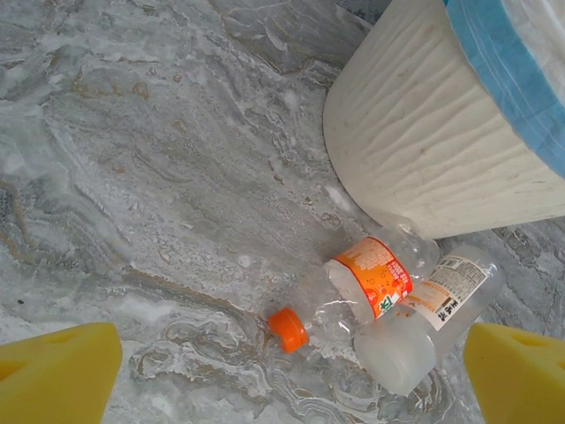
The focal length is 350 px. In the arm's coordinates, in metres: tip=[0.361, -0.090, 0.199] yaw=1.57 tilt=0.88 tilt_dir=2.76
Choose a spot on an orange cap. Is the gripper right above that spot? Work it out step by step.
Orange cap: pixel (285, 322)
Going straight down, the gripper lands at: (187, 341)
Offset right in the picture ≈ 0.064 m
Offset up in the picture ≈ 0.013 m
Picture right, in the arm's axes = (cos(yaw), sin(yaw)) = (cos(1.57), sin(1.57)) = (0.001, 1.000)
Picture up, in the arm's axes = (-sin(yaw), cos(yaw)) = (-1.000, 0.001)
Move = offset right · picture right + offset up · picture up = 0.064 · (0.001, 1.000) + 0.013 · (-1.000, 0.001) = (-0.013, 0.064) m
Target = tip + move = (0.361, -0.090) + (-0.013, 0.064) = (0.348, -0.026) m
Distance to move = √((-0.013)² + 0.064²) = 0.065 m
Lined up (within 0.02 m)? 0.065 ≥ 0.02, so no
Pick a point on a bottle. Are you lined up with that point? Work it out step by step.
Bottle: pixel (401, 346)
Going straight down, the gripper lands at: (187, 341)
Offset right in the picture ≈ 0.152 m
Offset up in the picture ≈ -0.004 m
Picture right, in the arm's axes = (cos(yaw), sin(yaw)) = (cos(1.57), sin(1.57)) = (0.001, 1.000)
Picture up, in the arm's axes = (-sin(yaw), cos(yaw)) = (-1.000, 0.001)
Move = offset right · picture right + offset up · picture up = 0.152 · (0.001, 1.000) + (-0.004) · (-1.000, 0.001) = (0.004, 0.152) m
Target = tip + move = (0.361, -0.090) + (0.004, 0.152) = (0.365, 0.062) m
Distance to move = √(0.004² + 0.152²) = 0.152 m
Lined up (within 0.02 m)? 0.152 ≥ 0.02, so no
